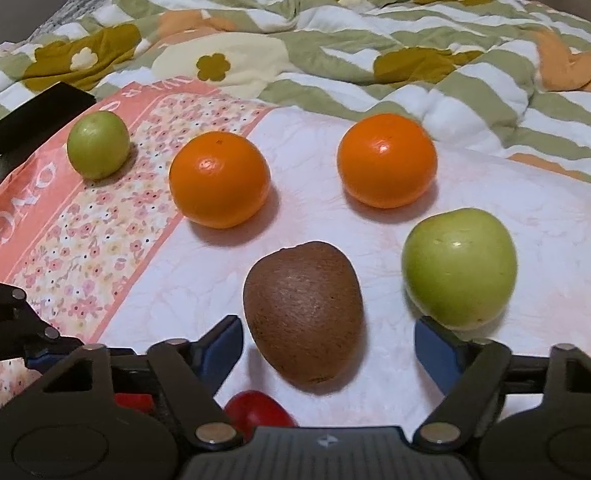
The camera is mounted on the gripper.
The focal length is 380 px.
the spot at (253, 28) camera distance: 30 in
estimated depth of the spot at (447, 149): 10 in
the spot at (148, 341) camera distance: 8 in
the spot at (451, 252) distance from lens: 6 in
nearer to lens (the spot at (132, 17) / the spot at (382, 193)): the spot at (382, 193)
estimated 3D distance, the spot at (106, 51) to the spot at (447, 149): 35 in
